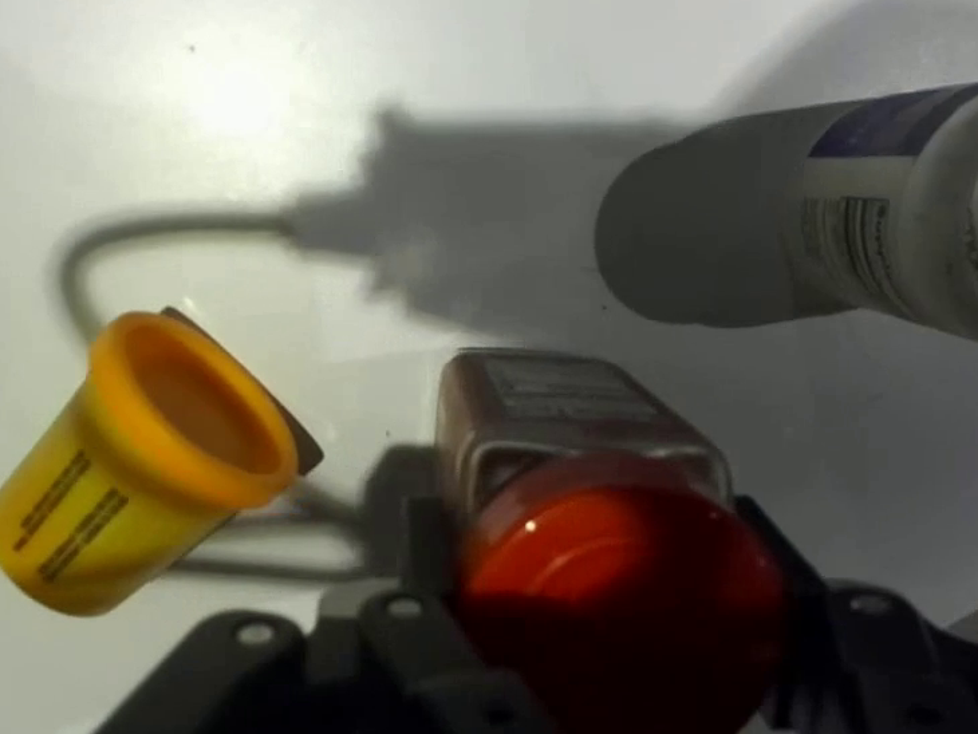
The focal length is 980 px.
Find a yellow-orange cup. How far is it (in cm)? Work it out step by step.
Pixel: (161, 454)
Endpoints: (76, 394), (183, 552)
Size in the image = sqrt((183 - 76)**2 + (552 - 394)**2) = 191 px
True size ~ 4.0 cm
Distance = focal length * true size / size in the image = 980 * 4.0 / 191 = 20.5 cm
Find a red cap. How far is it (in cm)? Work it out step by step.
Pixel: (619, 602)
Endpoints: (508, 486), (748, 720)
Size in the image = sqrt((748 - 508)**2 + (720 - 486)**2) = 335 px
True size ~ 4.6 cm
Distance = focal length * true size / size in the image = 980 * 4.6 / 335 = 13.5 cm
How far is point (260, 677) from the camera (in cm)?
10.9
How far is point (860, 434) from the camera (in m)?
0.240
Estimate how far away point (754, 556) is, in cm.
13.2
